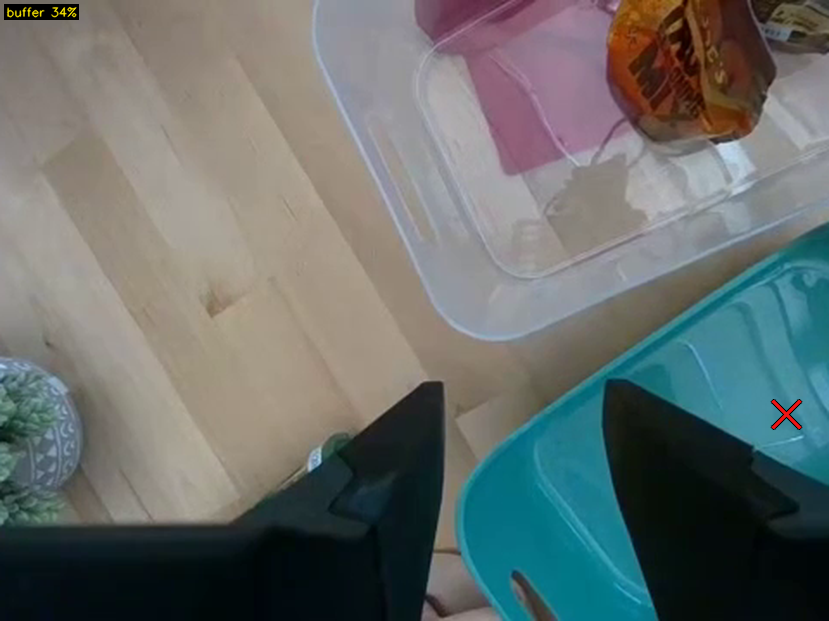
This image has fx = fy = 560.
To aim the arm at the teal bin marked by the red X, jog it 131 millimetres to the right and 77 millimetres down.
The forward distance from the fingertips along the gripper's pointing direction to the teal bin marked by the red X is 123 millimetres.
